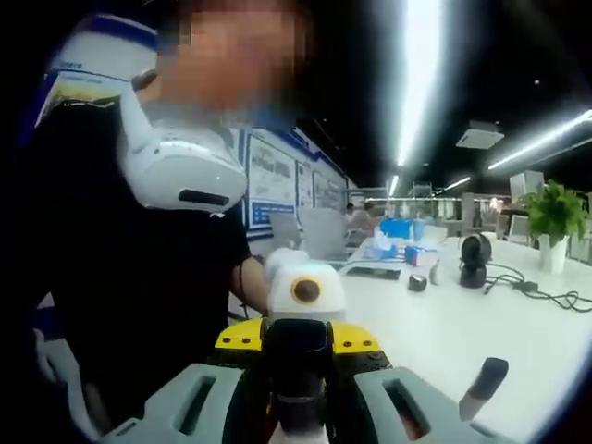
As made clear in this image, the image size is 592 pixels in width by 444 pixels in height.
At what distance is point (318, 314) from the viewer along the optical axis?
0.18 metres

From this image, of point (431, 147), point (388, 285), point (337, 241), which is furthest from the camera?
point (431, 147)

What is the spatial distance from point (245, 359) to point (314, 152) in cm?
385.3

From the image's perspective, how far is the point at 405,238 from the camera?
128.1 centimetres

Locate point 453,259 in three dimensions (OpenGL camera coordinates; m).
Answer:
(0.614, -0.131, -0.634)

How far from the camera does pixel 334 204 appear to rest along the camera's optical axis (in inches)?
184.76

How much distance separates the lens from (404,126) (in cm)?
278.3

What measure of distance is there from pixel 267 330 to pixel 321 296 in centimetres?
9.2

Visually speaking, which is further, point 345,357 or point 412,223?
point 412,223

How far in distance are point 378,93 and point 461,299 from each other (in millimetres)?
2798

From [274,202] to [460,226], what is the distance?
4.65 m

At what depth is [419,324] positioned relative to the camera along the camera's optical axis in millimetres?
262

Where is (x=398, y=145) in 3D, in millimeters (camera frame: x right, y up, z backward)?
(2008, 1786, -3638)

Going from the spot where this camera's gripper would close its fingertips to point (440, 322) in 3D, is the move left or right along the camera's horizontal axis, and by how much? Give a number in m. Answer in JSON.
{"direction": "right", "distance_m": 0.224}

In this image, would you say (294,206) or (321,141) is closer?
(294,206)

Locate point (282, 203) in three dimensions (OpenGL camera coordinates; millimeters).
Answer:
(-302, 316, -2552)

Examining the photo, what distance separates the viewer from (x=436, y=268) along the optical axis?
1.446ft

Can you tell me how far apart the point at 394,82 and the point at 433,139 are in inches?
76.35

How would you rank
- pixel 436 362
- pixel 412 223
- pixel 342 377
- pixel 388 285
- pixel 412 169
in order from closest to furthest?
pixel 342 377 < pixel 436 362 < pixel 388 285 < pixel 412 223 < pixel 412 169

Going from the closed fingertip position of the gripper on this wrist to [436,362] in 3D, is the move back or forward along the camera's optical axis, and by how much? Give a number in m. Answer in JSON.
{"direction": "forward", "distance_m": 0.035}

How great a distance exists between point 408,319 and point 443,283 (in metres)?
0.23

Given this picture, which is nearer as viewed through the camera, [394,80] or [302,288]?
[302,288]

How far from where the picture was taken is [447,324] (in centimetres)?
23.9

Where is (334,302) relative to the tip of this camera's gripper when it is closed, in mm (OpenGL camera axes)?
(16, -16, -49)

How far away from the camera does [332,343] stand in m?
0.08

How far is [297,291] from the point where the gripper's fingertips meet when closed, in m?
0.05

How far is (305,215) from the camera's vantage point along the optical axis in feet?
4.38
